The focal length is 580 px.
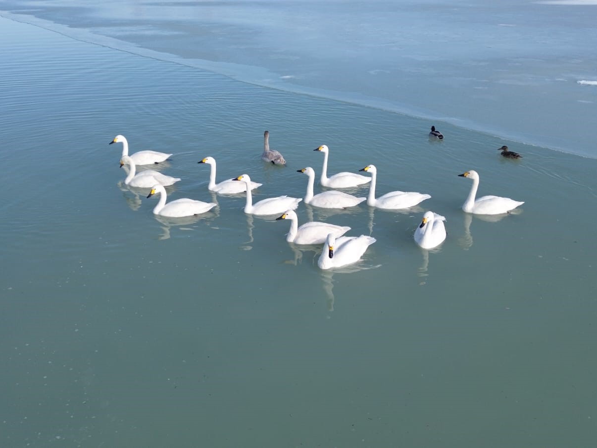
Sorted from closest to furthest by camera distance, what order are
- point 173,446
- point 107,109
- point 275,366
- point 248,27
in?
point 173,446, point 275,366, point 107,109, point 248,27

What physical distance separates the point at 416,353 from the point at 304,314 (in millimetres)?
1710

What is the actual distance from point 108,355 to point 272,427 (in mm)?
2515

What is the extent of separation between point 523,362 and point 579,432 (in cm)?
116

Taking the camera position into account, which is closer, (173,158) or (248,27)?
(173,158)

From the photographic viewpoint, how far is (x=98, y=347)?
25.3 ft

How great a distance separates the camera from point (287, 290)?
29.5 feet

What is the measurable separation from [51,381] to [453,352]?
5.12m

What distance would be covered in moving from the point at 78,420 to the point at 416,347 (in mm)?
4269

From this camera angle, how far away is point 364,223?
11.2m

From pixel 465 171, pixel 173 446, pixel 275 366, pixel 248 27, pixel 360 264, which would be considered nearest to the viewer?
pixel 173 446

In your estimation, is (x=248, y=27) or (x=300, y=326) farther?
(x=248, y=27)

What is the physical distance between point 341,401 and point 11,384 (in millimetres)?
4044

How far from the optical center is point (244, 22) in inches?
1253

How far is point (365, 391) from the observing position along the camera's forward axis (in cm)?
696

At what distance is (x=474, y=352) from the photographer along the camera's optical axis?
7582 millimetres

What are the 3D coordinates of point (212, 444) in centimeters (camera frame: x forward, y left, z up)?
(629, 94, -240)

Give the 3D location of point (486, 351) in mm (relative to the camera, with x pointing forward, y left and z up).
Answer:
(7588, -2484, -1682)

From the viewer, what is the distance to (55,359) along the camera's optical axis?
7.50 m

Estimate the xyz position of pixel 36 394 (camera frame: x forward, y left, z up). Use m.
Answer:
(6.94, 3.14, -2.05)

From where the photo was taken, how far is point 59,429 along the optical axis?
21.3 feet

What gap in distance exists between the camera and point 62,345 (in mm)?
7747

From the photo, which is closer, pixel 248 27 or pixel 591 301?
pixel 591 301
